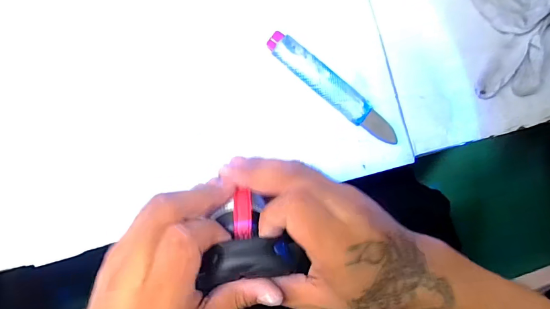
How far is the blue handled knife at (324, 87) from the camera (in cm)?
38.5
